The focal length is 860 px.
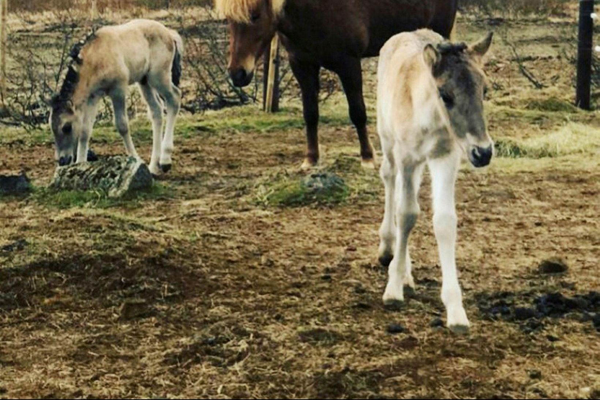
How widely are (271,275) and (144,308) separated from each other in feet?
2.98

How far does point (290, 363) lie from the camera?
3.96m

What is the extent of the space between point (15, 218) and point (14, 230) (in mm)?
434

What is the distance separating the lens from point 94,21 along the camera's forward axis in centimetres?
1930

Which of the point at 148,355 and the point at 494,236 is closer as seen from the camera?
the point at 148,355

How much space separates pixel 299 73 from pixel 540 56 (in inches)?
389

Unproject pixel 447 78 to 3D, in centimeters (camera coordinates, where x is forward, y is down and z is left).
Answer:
(396, -56, -69)

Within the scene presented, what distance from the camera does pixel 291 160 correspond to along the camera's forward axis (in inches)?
352

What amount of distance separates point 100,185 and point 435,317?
3779mm

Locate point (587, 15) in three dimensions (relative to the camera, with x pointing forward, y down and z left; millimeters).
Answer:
(11992, -2591, -4036)

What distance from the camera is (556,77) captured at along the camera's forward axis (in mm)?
14625

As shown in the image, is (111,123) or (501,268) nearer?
(501,268)

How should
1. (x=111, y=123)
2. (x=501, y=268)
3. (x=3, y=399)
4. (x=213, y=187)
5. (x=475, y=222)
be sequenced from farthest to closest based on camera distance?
(x=111, y=123) → (x=213, y=187) → (x=475, y=222) → (x=501, y=268) → (x=3, y=399)

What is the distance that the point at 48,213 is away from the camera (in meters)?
6.72

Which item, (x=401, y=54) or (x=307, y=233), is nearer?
(x=401, y=54)

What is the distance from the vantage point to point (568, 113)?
38.5 ft

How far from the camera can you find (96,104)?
25.6 ft

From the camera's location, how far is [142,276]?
17.0 ft

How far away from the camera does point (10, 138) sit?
1051cm

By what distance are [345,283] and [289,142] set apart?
504 centimetres

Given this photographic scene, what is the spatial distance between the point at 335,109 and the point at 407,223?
25.8 feet

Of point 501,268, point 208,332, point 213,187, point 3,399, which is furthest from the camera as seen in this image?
point 213,187

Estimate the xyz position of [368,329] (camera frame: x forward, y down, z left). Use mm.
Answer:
(4379, 661, -353)
